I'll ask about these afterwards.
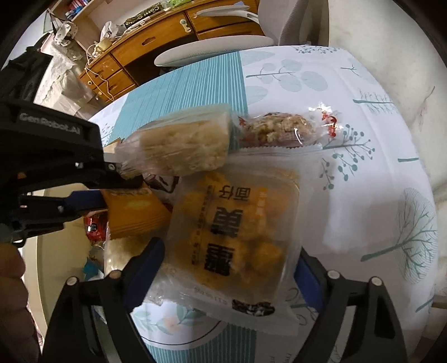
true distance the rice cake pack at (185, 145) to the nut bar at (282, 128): 7.3 cm
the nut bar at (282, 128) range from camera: 11.6 cm
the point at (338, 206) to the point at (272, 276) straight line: 8.1 cm
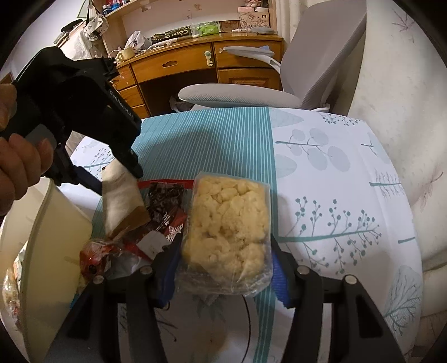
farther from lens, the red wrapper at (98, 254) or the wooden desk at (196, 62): the wooden desk
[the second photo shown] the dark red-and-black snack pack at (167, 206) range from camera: 15.0 cm
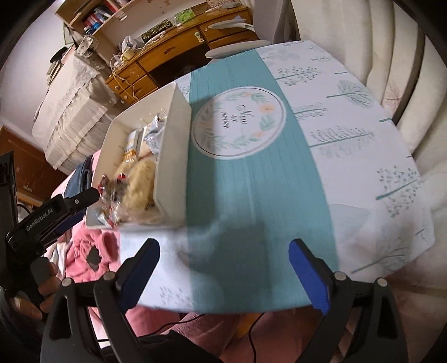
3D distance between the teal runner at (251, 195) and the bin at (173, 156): 14.4 cm
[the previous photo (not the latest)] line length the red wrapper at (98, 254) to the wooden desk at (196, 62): 91.2 cm
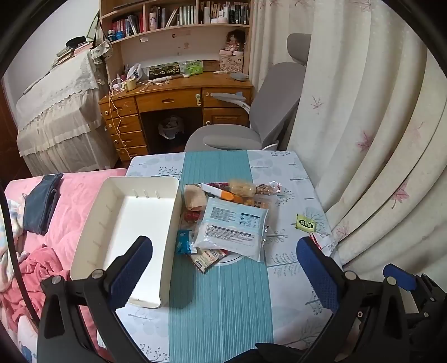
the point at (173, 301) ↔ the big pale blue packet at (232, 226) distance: 21.9 cm
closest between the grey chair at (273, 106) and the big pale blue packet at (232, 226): the big pale blue packet
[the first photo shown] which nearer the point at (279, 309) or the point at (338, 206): the point at (279, 309)
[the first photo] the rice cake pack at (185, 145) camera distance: 9.2 cm
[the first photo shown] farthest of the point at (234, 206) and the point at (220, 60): the point at (220, 60)
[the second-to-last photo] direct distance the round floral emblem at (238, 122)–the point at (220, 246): 23.1 cm
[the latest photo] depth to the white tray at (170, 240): 34.7 cm
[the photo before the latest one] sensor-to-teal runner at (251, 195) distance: 26.1 cm
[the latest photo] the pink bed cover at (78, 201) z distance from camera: 61.2 cm
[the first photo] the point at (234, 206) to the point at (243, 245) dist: 2.3 cm
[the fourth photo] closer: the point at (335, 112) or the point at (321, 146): the point at (335, 112)
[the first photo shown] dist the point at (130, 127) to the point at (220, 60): 17.8 cm
